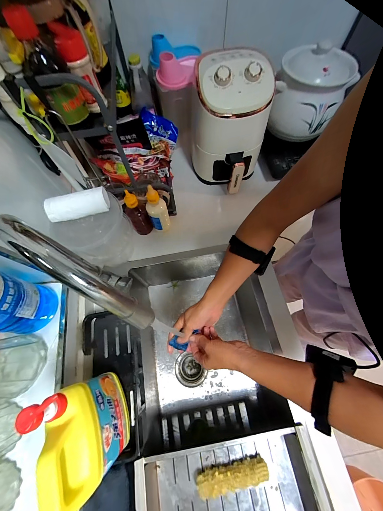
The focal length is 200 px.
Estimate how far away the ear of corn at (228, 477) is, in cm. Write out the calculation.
Edge pixels: (196, 486), (267, 466)
Real size ≈ 16.3 cm
Size in pixels = √((267 − 196)² + (486 − 466)²) = 74 px
Distance from the camera = focal length × real size / size in pixels = 200 × 16.3 / 74 = 44.1 cm
